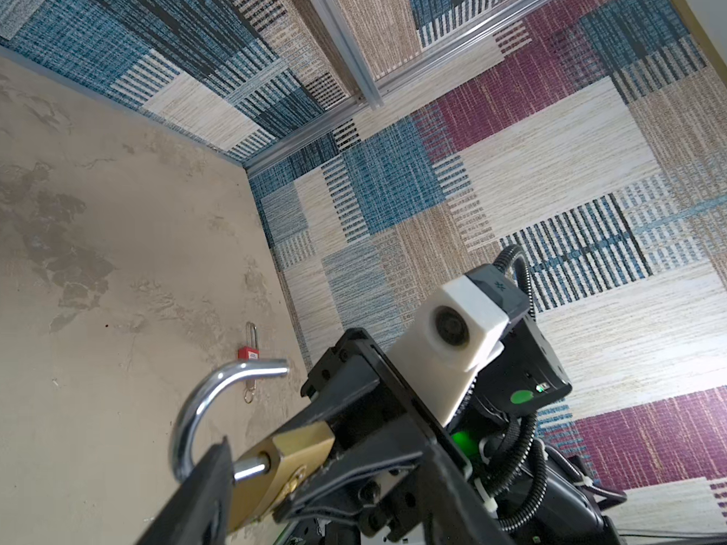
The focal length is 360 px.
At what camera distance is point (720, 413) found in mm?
710

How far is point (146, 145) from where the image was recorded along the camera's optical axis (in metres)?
0.602

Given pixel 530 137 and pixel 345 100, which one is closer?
pixel 530 137

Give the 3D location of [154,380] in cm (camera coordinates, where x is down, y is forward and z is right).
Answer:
(13.5, 46.9, -28.2)

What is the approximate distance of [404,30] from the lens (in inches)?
28.96

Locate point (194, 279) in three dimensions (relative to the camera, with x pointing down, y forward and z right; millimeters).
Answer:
(11, 607, -296)

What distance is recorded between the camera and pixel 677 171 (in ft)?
2.361

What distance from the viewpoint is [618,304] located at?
747 millimetres

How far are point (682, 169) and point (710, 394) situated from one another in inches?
14.78

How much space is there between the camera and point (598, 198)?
0.754 meters

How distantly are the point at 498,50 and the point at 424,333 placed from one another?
82.9 cm

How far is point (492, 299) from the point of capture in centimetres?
18.4

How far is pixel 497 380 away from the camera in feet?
0.872

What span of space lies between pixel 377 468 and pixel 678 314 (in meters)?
0.776

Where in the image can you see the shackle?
[184,428]

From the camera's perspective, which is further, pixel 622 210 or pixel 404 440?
pixel 622 210

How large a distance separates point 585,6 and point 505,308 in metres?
0.871

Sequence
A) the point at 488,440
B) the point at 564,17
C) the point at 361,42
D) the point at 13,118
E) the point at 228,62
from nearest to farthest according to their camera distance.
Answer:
the point at 488,440
the point at 13,118
the point at 228,62
the point at 361,42
the point at 564,17
